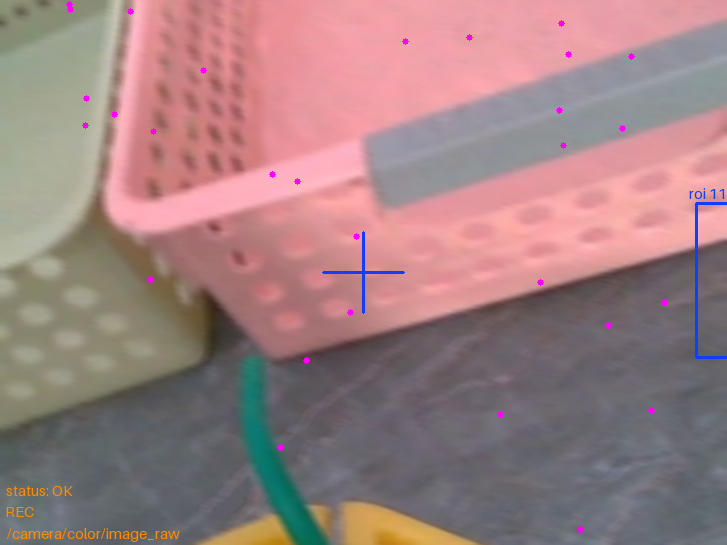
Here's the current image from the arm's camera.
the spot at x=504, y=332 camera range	220 mm
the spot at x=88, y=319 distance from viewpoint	214 mm
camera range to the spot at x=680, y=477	182 mm
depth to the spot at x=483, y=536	187 mm
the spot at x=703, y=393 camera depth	192 mm
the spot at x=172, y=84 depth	233 mm
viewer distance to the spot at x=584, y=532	181 mm
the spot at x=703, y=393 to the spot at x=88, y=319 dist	168 mm
